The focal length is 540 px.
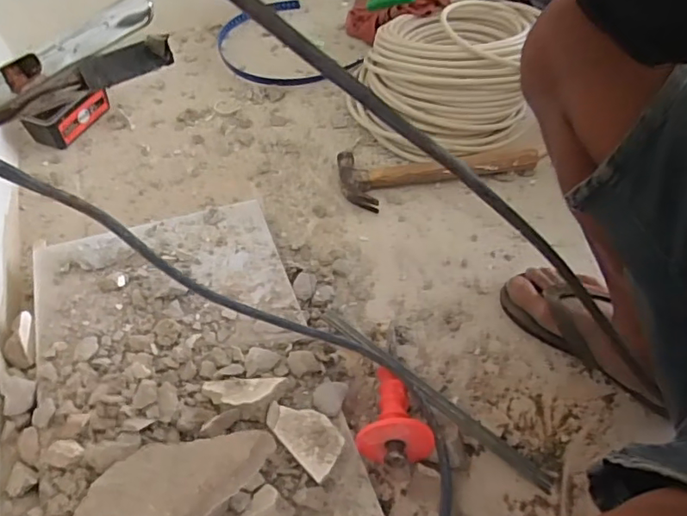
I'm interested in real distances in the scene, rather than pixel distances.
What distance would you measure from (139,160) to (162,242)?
8.71 inches

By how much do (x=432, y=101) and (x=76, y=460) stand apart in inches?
26.06

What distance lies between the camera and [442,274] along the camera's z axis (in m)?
0.725

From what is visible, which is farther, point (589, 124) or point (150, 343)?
point (150, 343)

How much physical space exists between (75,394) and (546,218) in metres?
0.648

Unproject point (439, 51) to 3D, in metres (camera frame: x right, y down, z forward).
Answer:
(0.145, -0.313, 0.822)

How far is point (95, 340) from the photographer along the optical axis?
1.983 feet

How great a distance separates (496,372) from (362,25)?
755 millimetres

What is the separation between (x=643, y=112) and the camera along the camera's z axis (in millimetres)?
382

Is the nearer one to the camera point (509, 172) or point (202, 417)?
point (202, 417)

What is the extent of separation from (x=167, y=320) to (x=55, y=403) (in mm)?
138

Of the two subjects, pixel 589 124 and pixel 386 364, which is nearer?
pixel 589 124

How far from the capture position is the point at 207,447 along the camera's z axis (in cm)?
47.5

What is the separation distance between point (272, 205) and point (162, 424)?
1.192 ft

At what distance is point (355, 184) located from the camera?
0.803m

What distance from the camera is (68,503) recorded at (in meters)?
0.484

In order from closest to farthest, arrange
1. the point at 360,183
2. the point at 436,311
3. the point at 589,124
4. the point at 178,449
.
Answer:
1. the point at 589,124
2. the point at 178,449
3. the point at 436,311
4. the point at 360,183

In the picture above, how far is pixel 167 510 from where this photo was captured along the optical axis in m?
0.436

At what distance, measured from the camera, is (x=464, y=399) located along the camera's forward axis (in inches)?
24.36

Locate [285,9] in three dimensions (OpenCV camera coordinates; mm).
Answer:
(-123, -529, 1155)

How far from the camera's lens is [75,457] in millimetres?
511

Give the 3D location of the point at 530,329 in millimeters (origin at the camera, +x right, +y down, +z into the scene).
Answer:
(229, 87, 664)

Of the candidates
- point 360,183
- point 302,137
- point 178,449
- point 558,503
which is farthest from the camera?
point 302,137
